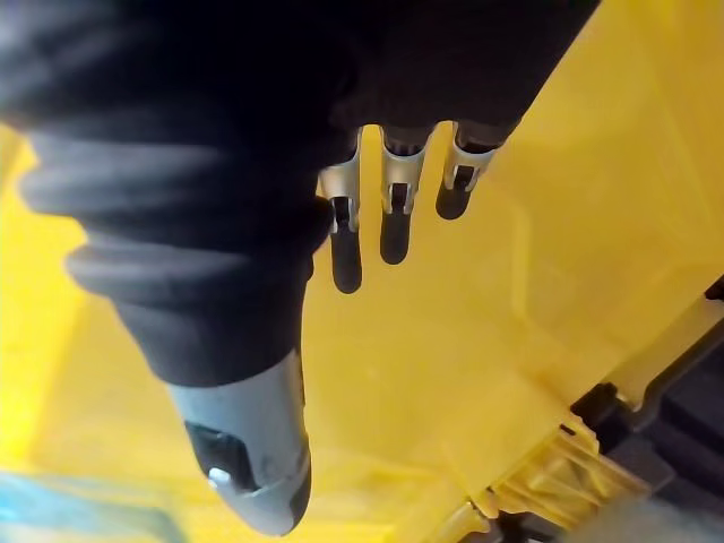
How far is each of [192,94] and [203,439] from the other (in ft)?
0.188

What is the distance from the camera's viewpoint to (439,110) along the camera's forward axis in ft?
0.243

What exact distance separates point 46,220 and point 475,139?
168 millimetres

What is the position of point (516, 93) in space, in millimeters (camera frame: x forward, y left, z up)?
(75, -35, 41)

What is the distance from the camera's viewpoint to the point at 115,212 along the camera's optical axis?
0.148 ft

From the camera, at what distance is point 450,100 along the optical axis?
7.2 centimetres

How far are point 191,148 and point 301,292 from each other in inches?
1.15

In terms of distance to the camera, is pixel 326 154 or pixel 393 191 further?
pixel 393 191

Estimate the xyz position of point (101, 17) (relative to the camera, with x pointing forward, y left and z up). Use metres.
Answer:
(0.033, 0.025, 0.026)

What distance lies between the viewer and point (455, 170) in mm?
126

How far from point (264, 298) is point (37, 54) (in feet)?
0.125

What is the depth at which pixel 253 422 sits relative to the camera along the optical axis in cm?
6.2

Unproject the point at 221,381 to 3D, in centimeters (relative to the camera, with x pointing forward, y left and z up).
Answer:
(5.8, 2.2, -1.7)

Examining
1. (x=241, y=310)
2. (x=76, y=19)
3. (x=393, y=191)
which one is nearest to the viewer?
(x=76, y=19)

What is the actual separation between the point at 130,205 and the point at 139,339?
2.3 centimetres

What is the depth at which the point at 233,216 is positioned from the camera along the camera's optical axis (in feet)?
0.155

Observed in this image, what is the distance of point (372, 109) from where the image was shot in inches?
2.59

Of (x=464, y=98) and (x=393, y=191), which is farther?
(x=393, y=191)

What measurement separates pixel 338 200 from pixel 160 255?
8.2cm

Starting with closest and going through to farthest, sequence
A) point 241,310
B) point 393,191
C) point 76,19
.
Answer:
point 76,19 < point 241,310 < point 393,191

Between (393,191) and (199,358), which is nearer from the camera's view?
(199,358)

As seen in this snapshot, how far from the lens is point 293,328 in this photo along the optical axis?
0.203ft

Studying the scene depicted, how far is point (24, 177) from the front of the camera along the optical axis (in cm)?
4.7
